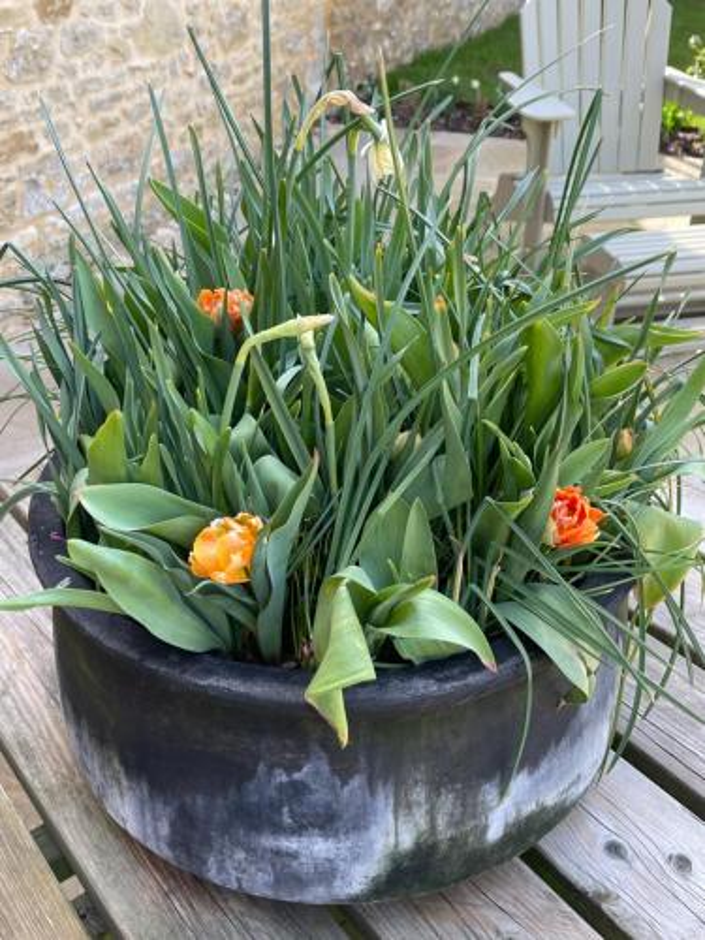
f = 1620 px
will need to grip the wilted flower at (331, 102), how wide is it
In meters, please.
0.03 m.
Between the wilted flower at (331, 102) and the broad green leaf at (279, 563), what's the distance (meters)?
0.38 m.
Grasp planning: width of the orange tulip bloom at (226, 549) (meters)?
0.06 m.
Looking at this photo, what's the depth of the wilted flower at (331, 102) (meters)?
1.34 m.
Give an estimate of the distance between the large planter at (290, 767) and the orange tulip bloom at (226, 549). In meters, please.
0.19 m.
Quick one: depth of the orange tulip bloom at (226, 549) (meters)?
1.29 m.
